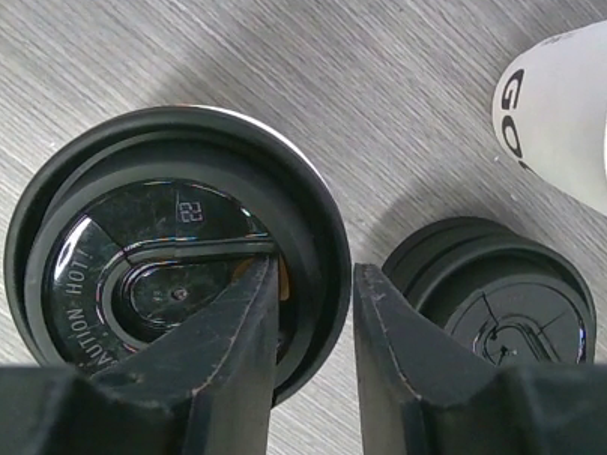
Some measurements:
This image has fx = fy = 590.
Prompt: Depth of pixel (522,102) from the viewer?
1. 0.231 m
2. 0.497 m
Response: 1

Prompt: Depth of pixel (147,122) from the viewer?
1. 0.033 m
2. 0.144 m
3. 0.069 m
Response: 2

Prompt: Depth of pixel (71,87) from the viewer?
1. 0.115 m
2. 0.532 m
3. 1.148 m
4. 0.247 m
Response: 4

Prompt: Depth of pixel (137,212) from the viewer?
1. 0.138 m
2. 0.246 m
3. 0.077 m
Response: 1

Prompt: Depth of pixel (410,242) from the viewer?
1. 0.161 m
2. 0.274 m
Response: 2

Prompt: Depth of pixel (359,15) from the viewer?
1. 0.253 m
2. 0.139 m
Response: 1

